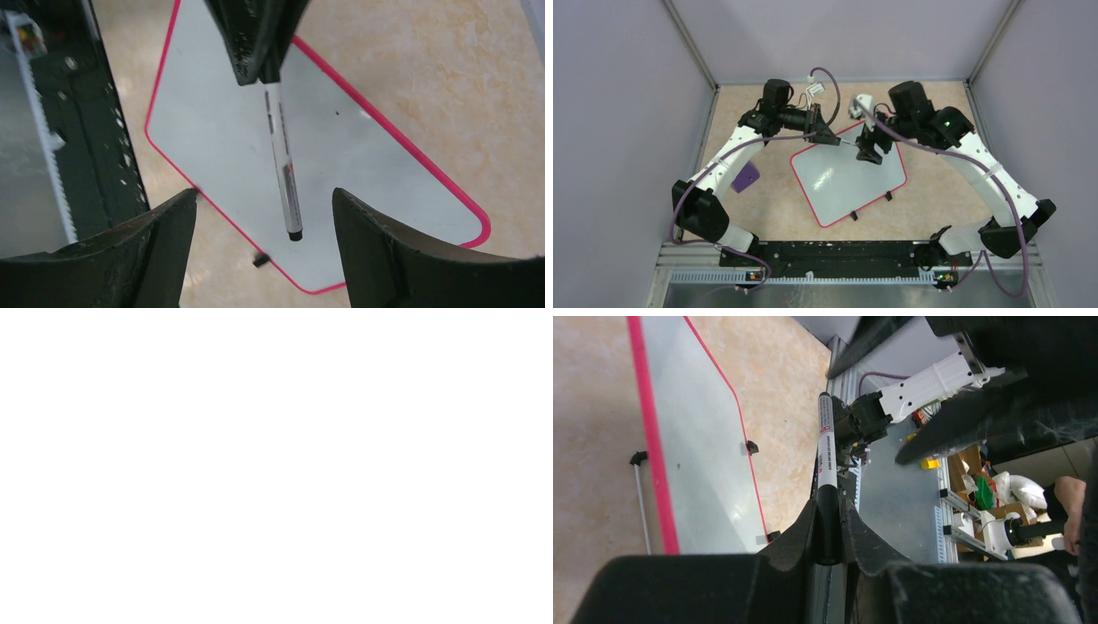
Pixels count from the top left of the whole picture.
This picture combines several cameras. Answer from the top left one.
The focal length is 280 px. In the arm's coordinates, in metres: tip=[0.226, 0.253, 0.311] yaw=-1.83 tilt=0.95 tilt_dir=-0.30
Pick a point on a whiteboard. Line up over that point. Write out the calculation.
Whiteboard: pixel (212, 141)
Spot straight below the gripper: (258, 185)
Gap right in the picture: about -0.058 m
Gap up in the picture: about 0.054 m
Picture right, in the arm's axes = (cos(yaw), sin(yaw)) = (cos(-1.83), sin(-1.83)) = (-0.256, -0.967)
Picture up, in the arm's axes = (-sin(yaw), cos(yaw)) = (0.967, -0.256)
Move = gap right * picture right + gap up * picture up = -0.058 * (-0.256, -0.967) + 0.054 * (0.967, -0.256) = (0.067, 0.042) m
Goal = tip + move = (0.226, 0.253) + (0.067, 0.042) = (0.293, 0.295) m
Length of the move = sqrt(0.067^2 + 0.042^2) = 0.079 m
Already lined up (within 0.02 m)? 0.079 >= 0.02, so no
